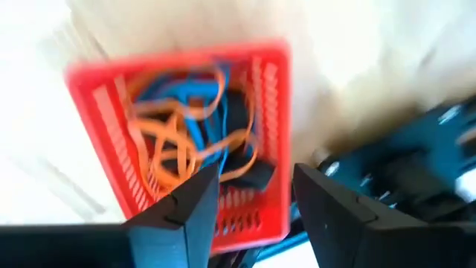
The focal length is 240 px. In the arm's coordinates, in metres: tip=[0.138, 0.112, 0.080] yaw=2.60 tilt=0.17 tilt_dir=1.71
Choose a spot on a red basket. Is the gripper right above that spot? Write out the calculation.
Red basket: at (271, 134)
Spot straight below the gripper: (240, 109)
Error right in the picture ≈ 0.020 m
Error up in the picture ≈ -0.011 m
Picture right, in the arm's axes = (cos(yaw), sin(yaw)) = (cos(2.60), sin(2.60)) = (-0.857, 0.516)
Picture up, in the arm's axes = (-sin(yaw), cos(yaw)) = (-0.516, -0.857)
Move = error right * picture right + error up * picture up = 0.020 * (-0.857, 0.516) + (-0.011) * (-0.516, -0.857) = (-0.011, 0.020) m
Goal = tip + move = (0.138, 0.112) + (-0.011, 0.020) = (0.127, 0.132) m
Length of the move = sqrt((-0.011)^2 + 0.020^2) = 0.023 m
Lined up (within 0.02 m)? 0.023 >= 0.02, so no
